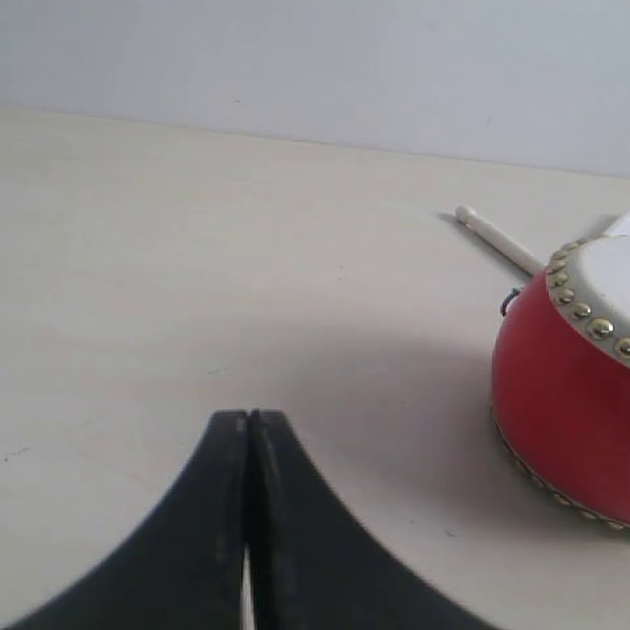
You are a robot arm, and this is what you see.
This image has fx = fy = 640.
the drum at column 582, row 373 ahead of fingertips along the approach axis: 6.1 inches
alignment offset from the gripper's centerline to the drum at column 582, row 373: 5.7 inches right and 2.6 inches down
